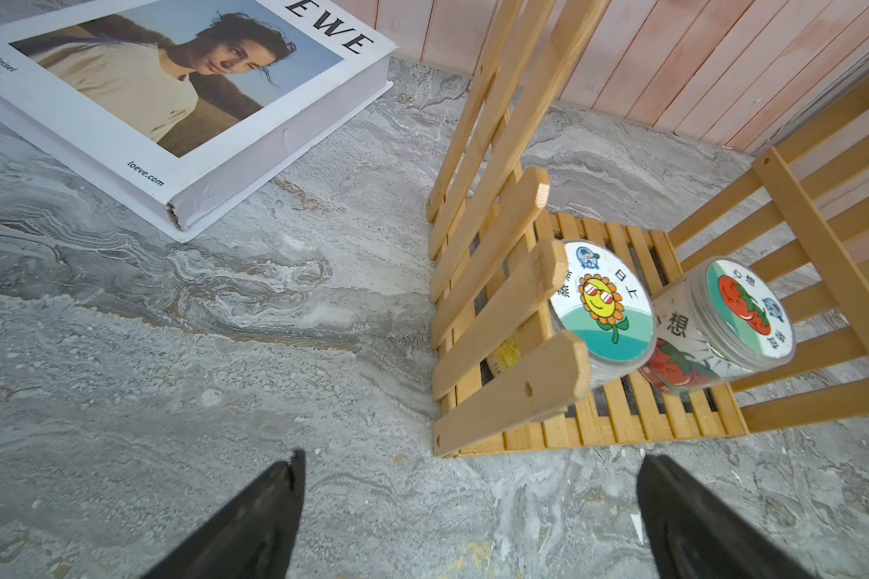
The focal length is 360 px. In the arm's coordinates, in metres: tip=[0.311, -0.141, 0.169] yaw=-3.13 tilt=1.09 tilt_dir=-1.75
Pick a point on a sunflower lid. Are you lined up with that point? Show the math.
Sunflower lid: at (602, 305)
Going straight down, the gripper lands at: (384, 499)
Gap right in the image ≈ 0.099 m
Gap up in the image ≈ 0.087 m
Image right, in the arm's axes = (cos(yaw), sin(yaw)) = (cos(-3.13), sin(-3.13)) = (-1.000, -0.012)
Image up, in the arm's axes = (-sin(yaw), cos(yaw)) = (0.012, -1.000)
Move = gap right × image right + gap up × image up = 0.099 × (-1.000, -0.012) + 0.087 × (0.012, -1.000) = (-0.098, -0.088) m
Goal = tip + move = (0.311, -0.141) + (-0.098, -0.088) = (0.213, -0.229) m
Length of the move = √((-0.098)² + (-0.088)²) = 0.132 m
Lined up (within 0.02 m)? 0.132 ≥ 0.02, so no
